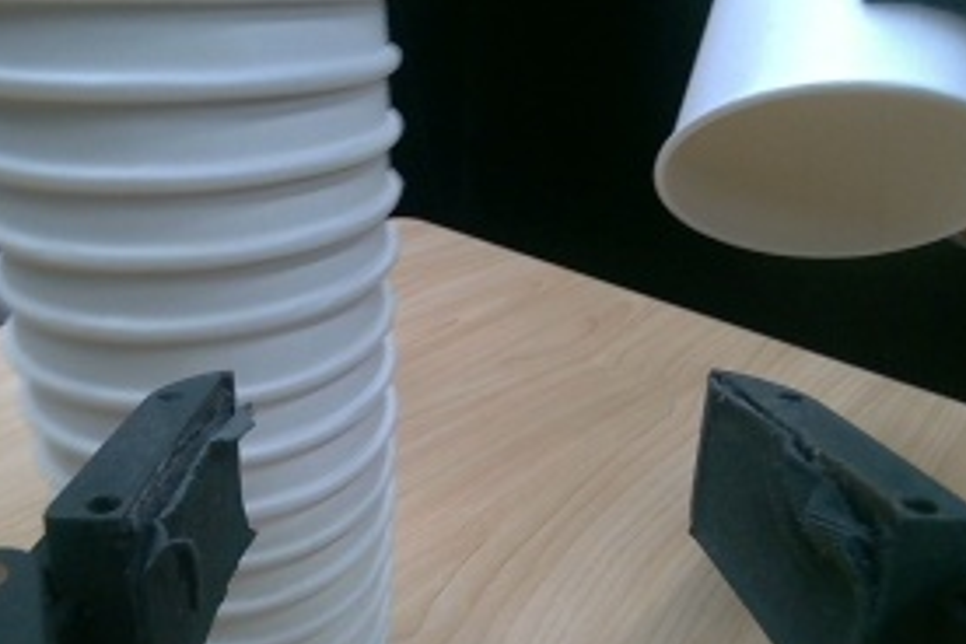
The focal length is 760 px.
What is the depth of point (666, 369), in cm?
45.4
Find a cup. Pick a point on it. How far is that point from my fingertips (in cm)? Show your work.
Where the fingertips would meet: pixel (454, 432), depth ≈ 11.4 cm
Cup: pixel (915, 145), depth ≈ 19.4 cm
Forward = object depth - fingertip depth = 19.4 - 11.4 = 8.0 cm
Right of the fingertips ≈ 12.6 cm
Down from the fingertips ≈ -6.9 cm
Total distance = sqrt(forward^2 + right^2 + down^2) = sqrt(8.0^2 + 12.6^2 + (-6.9)^2) = 16.4 cm
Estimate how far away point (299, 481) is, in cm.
16.5
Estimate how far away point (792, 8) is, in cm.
19.6
